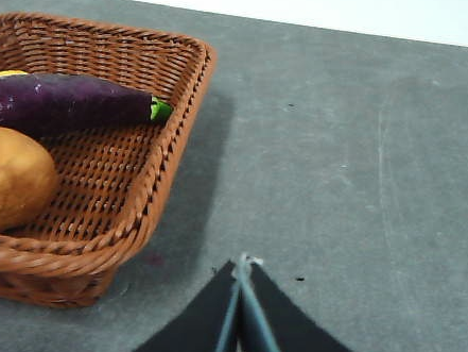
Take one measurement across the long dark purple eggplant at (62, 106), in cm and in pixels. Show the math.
Actual size ≈ 3.8 cm
Opposite edges: (62, 74), (62, 134)
Size in pixels = 134 − 74 = 60 px
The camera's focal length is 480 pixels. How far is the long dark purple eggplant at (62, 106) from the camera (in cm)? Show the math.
Distance from the camera = focal length × actual size ÷ size in pixels = 480 × 3.8 ÷ 60 = 30.4 cm
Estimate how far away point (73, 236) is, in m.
0.279
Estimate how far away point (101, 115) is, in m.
0.331
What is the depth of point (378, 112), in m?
0.497
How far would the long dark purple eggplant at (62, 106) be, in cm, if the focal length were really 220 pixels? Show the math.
Distance from the camera = focal length × actual size ÷ size in pixels = 220 × 3.8 ÷ 60 = 13.9 cm
